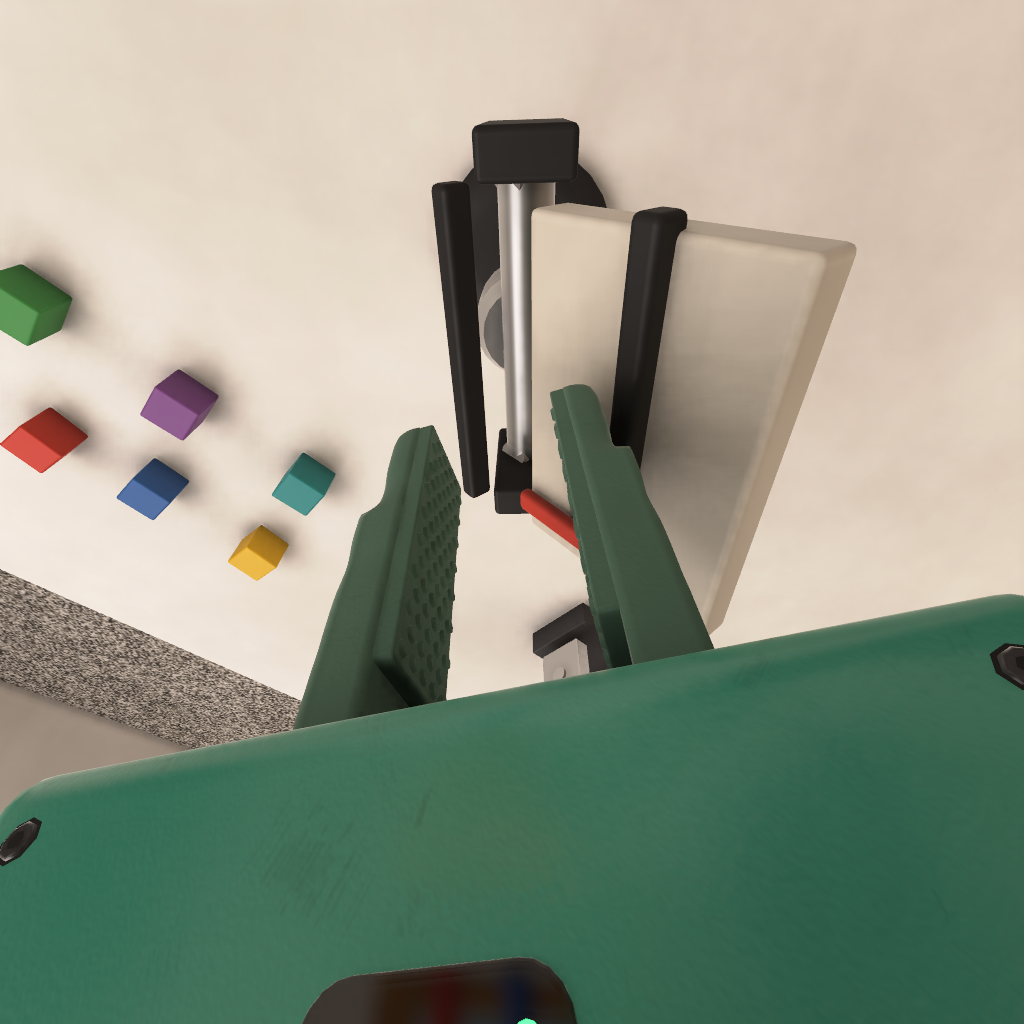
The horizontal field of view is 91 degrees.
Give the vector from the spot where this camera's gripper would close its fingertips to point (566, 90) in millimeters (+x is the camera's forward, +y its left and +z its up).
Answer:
(145, -34, 215)

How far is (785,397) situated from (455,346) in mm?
109

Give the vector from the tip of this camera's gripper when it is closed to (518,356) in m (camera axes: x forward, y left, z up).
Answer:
(0.060, -0.006, 0.036)

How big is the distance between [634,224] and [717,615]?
0.103 metres

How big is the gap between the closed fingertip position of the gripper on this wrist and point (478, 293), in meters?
0.234

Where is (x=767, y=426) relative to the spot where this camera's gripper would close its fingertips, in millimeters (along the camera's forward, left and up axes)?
(-41, -55, -9)

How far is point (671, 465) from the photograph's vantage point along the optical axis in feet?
0.414

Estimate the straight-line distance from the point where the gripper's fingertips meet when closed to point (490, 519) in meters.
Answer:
0.348

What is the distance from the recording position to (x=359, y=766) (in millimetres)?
48

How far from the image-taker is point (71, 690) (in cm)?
214.9

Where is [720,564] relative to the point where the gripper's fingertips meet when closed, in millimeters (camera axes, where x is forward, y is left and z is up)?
(-17, -55, -40)

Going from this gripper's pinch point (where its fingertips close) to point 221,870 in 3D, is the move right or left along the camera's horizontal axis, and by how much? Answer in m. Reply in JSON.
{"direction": "left", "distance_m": 0.022}

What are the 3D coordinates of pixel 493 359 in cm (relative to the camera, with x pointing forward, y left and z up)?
(21.4, 0.8, 6.5)

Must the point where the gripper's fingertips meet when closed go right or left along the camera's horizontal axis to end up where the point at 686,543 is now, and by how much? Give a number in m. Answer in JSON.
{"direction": "right", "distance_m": 0.049}

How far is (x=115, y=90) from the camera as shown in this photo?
11.56 inches

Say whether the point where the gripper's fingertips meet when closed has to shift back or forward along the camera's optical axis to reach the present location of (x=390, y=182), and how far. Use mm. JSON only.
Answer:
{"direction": "forward", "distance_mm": 175}

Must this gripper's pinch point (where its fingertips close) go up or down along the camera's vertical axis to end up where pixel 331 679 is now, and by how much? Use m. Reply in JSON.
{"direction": "down", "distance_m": 0.051}

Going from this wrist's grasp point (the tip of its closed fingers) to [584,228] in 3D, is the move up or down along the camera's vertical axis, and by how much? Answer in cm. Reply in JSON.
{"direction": "up", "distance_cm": 3.9}

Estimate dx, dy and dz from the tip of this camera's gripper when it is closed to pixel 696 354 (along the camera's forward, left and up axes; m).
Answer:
(-0.036, -0.042, 0.007)
